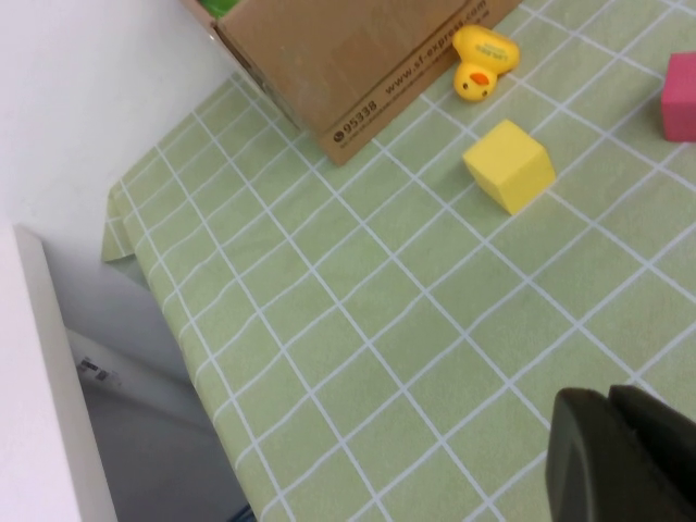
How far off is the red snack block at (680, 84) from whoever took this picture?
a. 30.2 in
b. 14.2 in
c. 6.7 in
b. 14.2 in

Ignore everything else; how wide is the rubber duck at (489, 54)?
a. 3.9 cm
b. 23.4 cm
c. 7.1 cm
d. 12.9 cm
a. 3.9 cm

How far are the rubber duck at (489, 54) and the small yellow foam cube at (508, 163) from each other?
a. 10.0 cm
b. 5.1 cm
a. 10.0 cm

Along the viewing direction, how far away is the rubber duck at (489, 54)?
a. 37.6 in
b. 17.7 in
b. 17.7 in

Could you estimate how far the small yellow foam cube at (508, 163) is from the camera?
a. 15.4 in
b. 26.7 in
a. 15.4 in

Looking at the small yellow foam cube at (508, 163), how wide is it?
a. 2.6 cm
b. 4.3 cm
b. 4.3 cm

